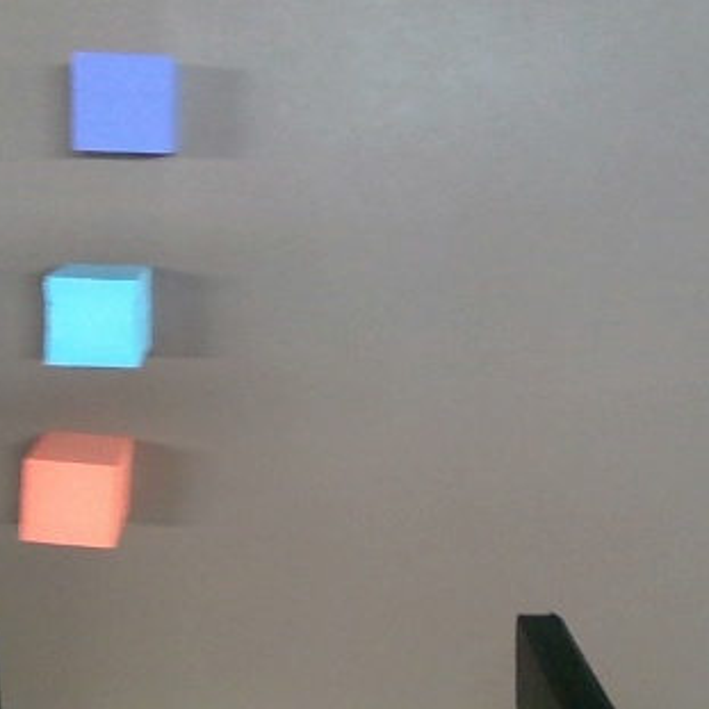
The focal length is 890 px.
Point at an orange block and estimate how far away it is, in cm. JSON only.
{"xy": [74, 473], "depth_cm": 59.3}
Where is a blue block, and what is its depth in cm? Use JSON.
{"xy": [124, 92], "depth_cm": 54.1}
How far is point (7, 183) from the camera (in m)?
0.605
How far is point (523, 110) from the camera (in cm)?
61.1
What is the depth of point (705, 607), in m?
0.704
